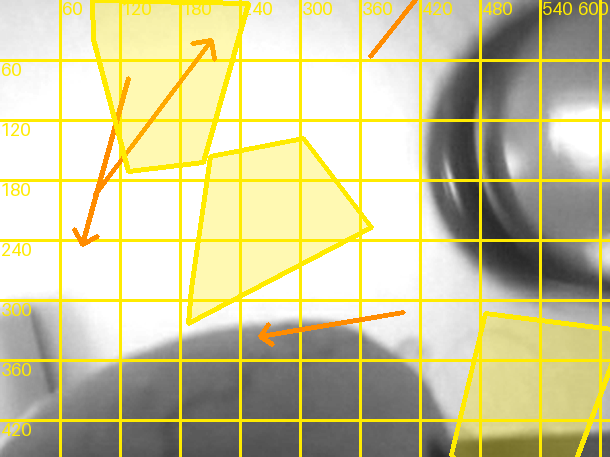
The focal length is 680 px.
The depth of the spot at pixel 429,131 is 21.7 centimeters.
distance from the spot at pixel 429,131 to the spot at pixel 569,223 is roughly 5.0 centimeters
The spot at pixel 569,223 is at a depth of 19.3 centimeters.
